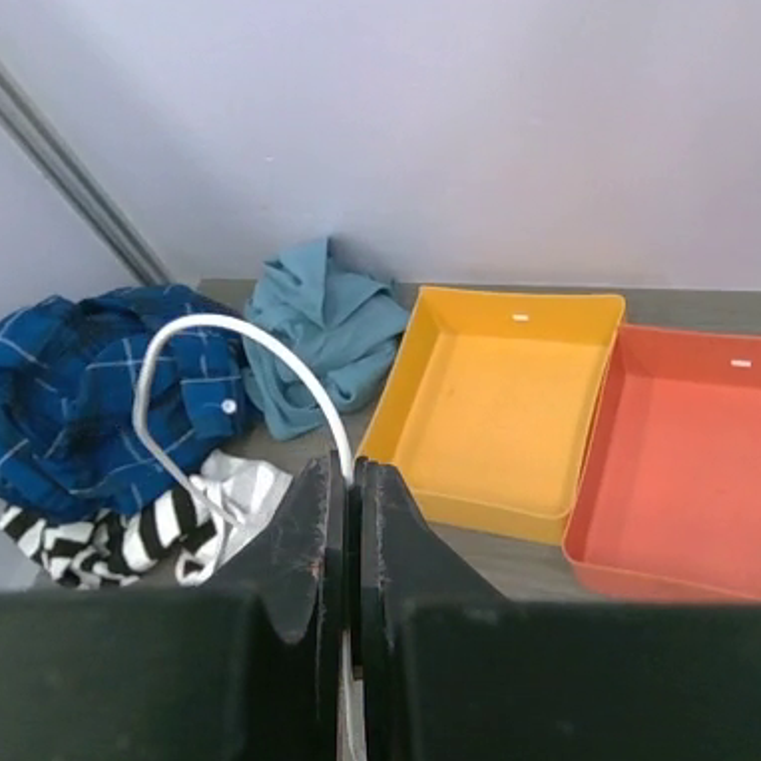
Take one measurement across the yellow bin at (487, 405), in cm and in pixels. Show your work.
Actual size ≈ 20.5 cm
Edges: (454, 522), (515, 293)
Size in pixels = √((515 - 454)² + (522 - 293)²) = 237 px
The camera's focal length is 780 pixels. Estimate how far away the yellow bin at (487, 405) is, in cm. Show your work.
Distance from the camera = focal length × actual size / size in pixels = 780 × 20.5 / 237 = 67.5 cm
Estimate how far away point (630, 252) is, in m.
0.673
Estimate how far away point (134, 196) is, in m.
0.843
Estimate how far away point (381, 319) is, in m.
0.730
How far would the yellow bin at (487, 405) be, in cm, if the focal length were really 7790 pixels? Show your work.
Distance from the camera = focal length × actual size / size in pixels = 7790 × 20.5 / 237 = 673.8 cm
